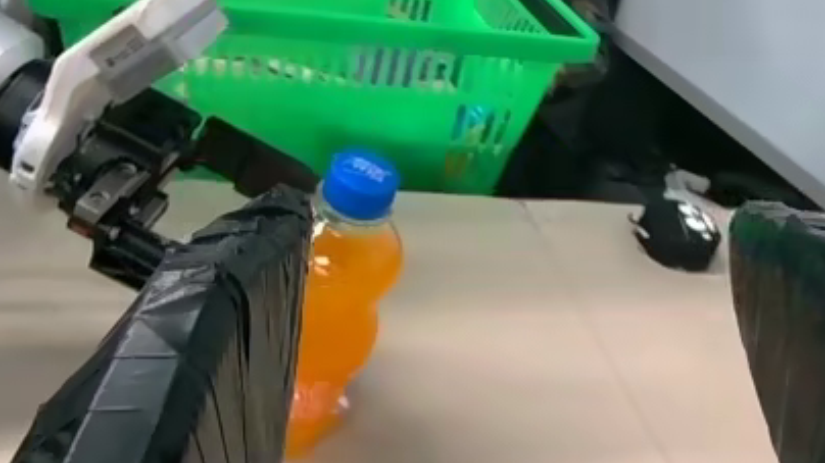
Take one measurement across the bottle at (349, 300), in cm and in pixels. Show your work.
Real size ≈ 13.2 cm
Opposite edges: (335, 426), (367, 154)
Size in the image = √((367 - 335)² + (426 - 154)²) = 274 px
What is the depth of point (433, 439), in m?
0.40
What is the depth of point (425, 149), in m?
0.63
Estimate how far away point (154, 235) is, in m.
0.34
